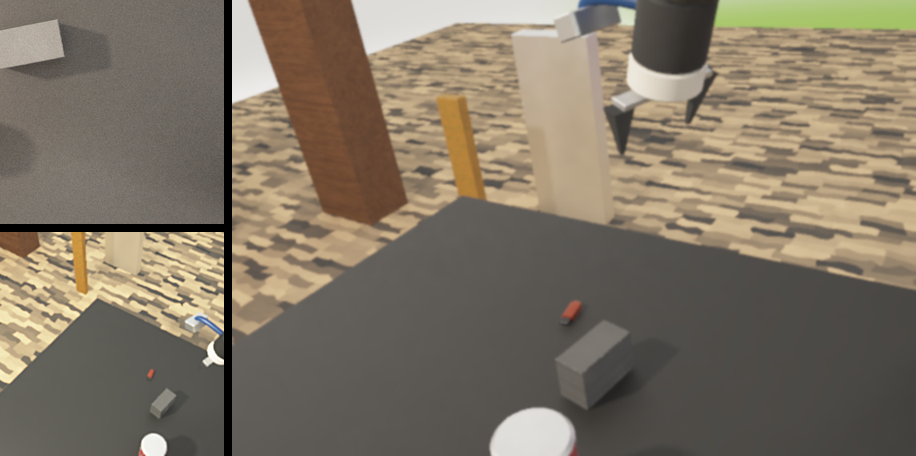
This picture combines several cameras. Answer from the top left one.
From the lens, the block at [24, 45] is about 0.32 meters away.
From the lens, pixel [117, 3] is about 0.38 meters away.
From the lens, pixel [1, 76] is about 0.38 meters away.
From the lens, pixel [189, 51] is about 0.41 meters away.
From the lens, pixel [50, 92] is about 0.39 meters away.
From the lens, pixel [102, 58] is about 0.39 meters away.
